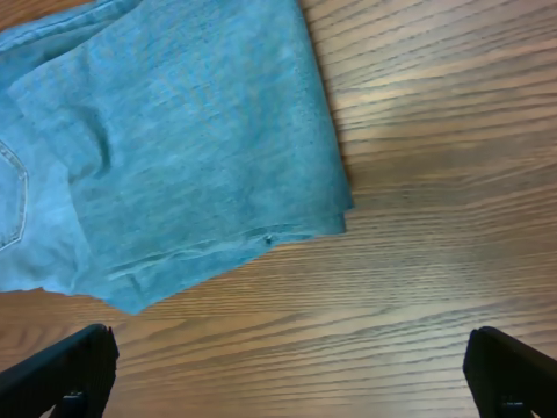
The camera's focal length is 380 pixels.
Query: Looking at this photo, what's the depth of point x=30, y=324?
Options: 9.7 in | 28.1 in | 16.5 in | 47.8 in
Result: 16.5 in
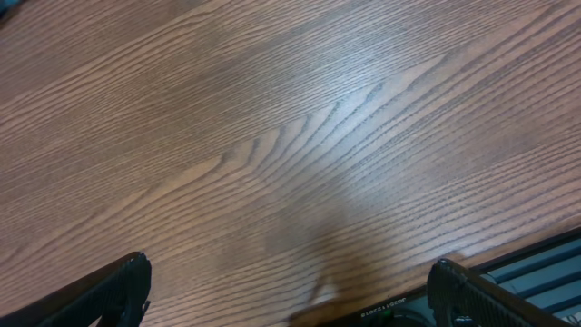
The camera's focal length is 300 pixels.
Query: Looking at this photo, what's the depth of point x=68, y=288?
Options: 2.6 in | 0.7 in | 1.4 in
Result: 2.6 in
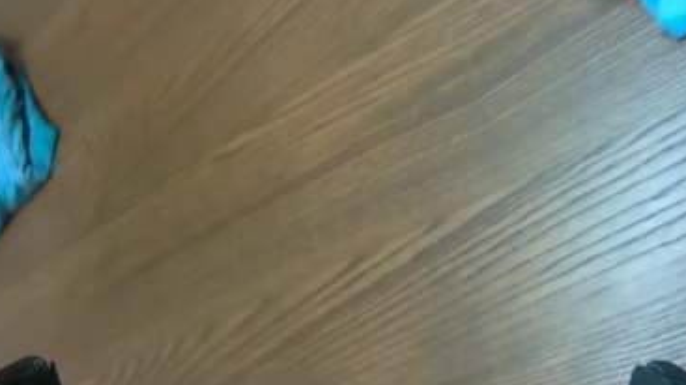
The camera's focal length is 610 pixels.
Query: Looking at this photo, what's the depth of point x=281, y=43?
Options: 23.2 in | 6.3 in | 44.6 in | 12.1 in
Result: 23.2 in
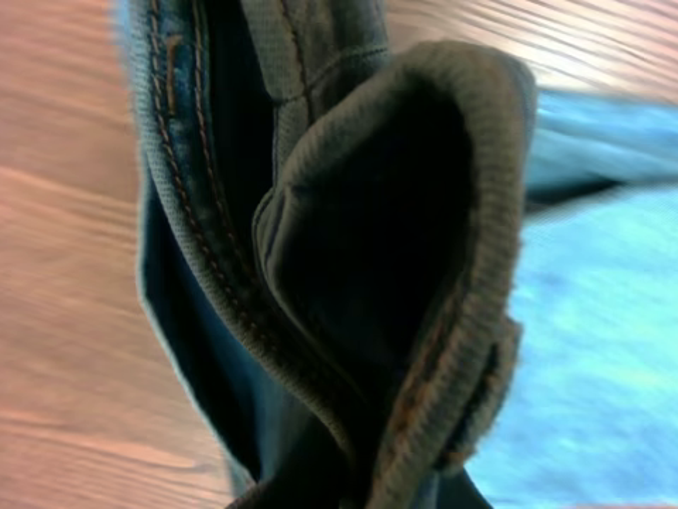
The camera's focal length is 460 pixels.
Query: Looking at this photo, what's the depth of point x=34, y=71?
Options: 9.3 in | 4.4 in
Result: 9.3 in
